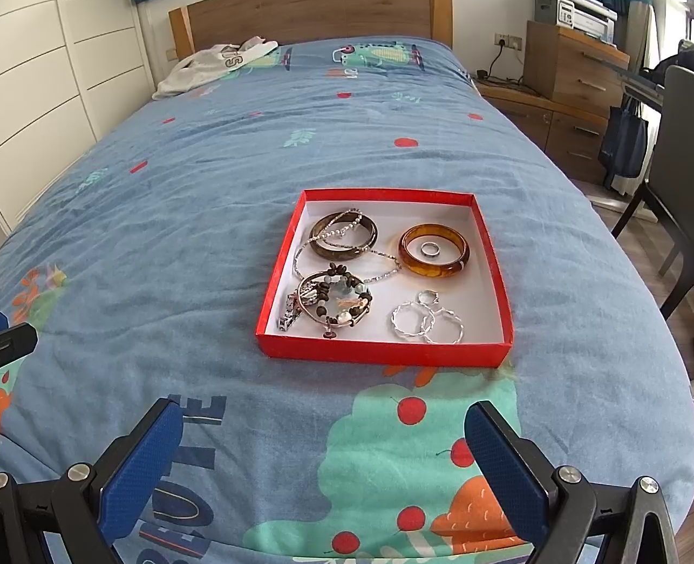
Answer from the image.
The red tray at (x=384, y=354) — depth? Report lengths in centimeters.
Approx. 25.2 centimeters

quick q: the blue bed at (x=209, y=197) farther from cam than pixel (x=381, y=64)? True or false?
False

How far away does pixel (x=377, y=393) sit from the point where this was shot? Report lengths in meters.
Approx. 0.242 meters

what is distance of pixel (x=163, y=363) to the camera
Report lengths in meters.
Approx. 0.270 meters

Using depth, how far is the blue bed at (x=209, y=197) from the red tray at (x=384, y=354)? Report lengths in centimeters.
Approx. 36.0 centimeters

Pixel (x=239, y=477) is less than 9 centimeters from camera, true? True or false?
False

